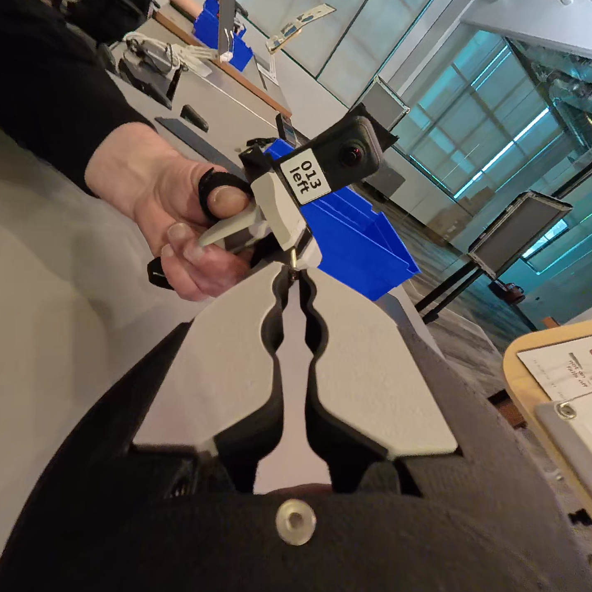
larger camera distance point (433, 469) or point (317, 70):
Point (317, 70).
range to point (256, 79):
1.9 metres.
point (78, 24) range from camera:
1.8 metres.
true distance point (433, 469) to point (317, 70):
5.6 metres.
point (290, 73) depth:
4.4 metres.
